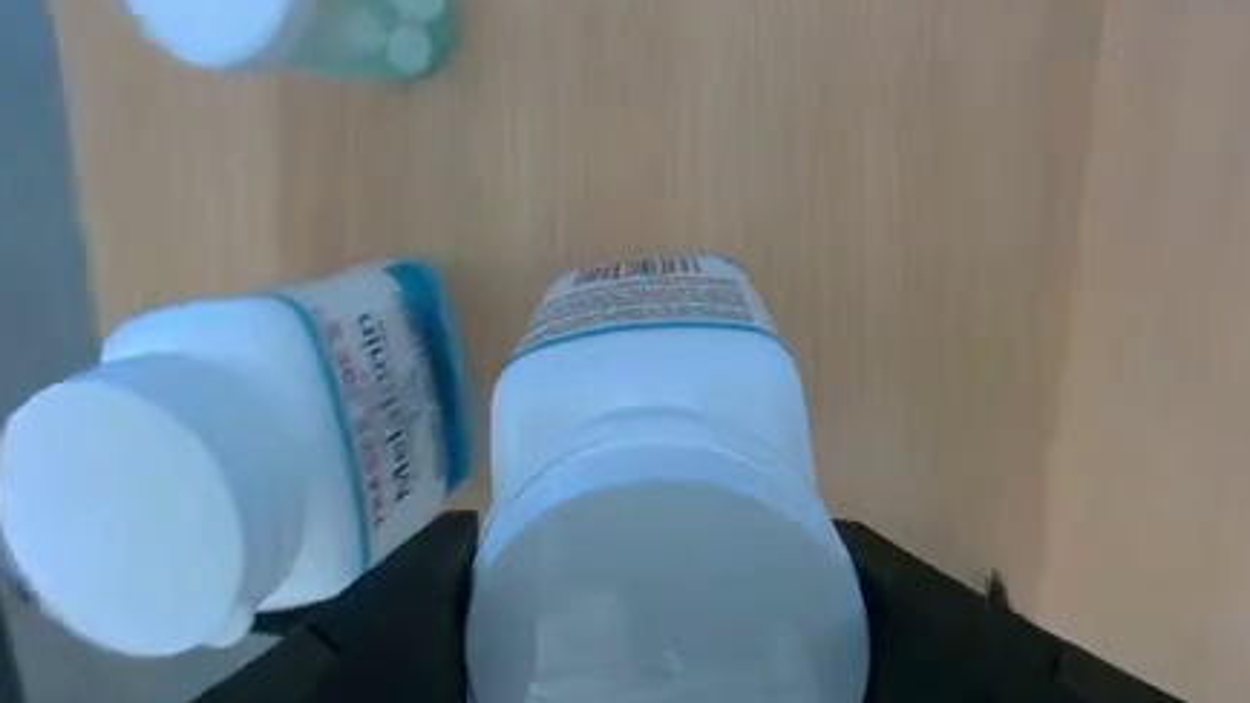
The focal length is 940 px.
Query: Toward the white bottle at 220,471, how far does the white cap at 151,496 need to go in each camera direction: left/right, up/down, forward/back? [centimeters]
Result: 0.9 centimetres to the right, 0.3 centimetres up and 0.2 centimetres back
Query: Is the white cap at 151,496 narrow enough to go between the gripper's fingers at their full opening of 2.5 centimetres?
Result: No
